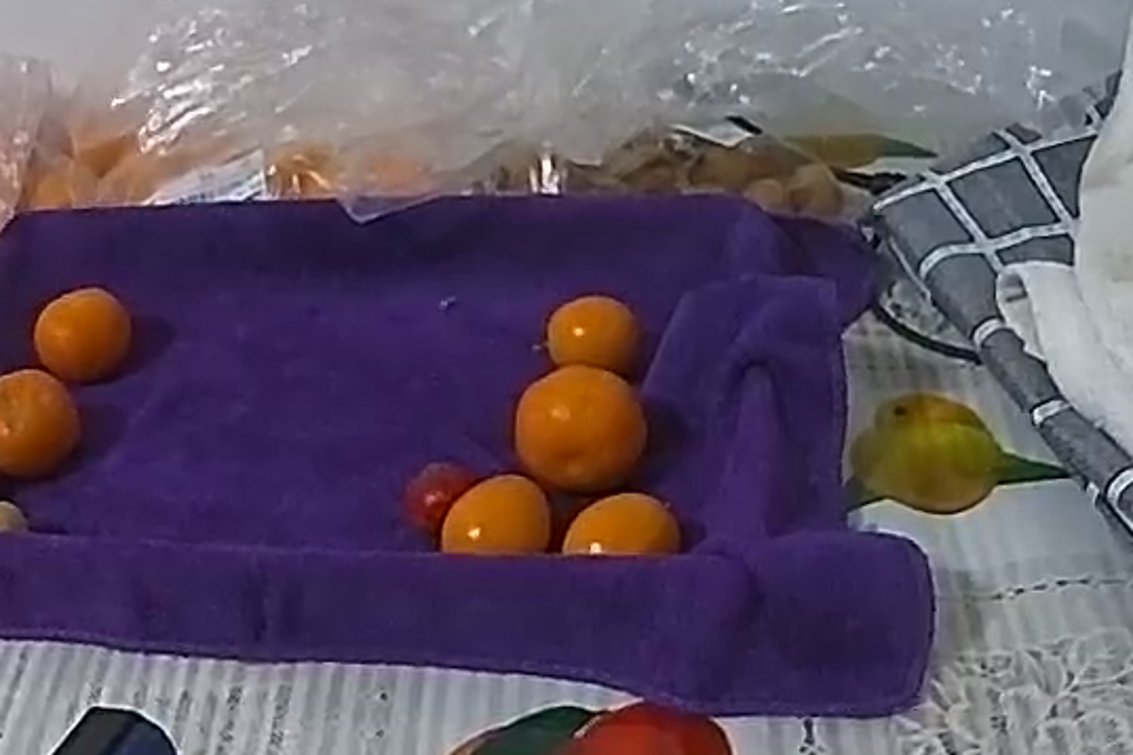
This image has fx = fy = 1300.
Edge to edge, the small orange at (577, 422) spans 43 mm.
